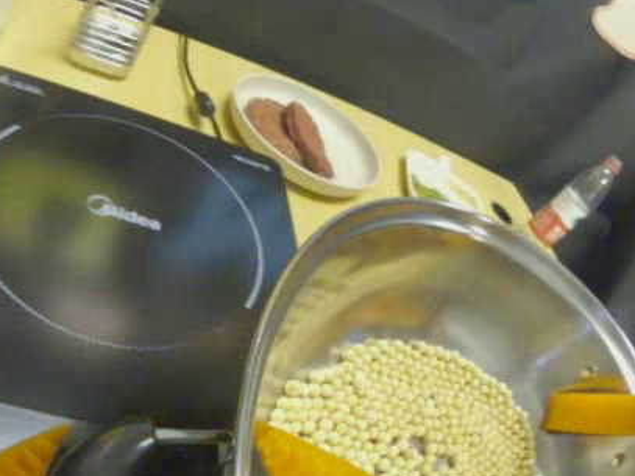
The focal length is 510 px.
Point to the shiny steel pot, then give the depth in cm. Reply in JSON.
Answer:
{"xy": [504, 295], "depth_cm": 28.4}

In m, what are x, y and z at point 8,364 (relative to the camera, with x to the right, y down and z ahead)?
(-0.140, 0.074, 0.197)

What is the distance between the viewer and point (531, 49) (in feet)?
2.765

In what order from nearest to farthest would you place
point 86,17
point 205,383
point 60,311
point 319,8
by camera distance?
1. point 60,311
2. point 205,383
3. point 86,17
4. point 319,8

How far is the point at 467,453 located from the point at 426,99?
2.545 feet

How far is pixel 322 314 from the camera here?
220mm

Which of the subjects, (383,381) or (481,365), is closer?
(383,381)

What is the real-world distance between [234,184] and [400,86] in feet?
1.855

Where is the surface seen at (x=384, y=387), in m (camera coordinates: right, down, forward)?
(0.036, 0.082, 0.233)

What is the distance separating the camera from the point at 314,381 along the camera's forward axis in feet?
0.696

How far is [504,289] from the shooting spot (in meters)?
0.282

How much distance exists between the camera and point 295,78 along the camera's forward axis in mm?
795

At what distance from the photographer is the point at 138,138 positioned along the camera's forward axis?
1.191 ft

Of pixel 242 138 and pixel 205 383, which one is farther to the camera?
pixel 242 138

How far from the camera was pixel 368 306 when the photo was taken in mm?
246

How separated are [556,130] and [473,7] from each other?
1.340 feet

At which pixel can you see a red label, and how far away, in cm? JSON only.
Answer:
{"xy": [554, 225], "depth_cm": 79.3}

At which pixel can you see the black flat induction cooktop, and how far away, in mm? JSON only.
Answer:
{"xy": [69, 266], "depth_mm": 254}

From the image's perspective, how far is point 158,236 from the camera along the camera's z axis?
0.310 meters

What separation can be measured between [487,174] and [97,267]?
0.905 metres

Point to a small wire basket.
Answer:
(117,21)
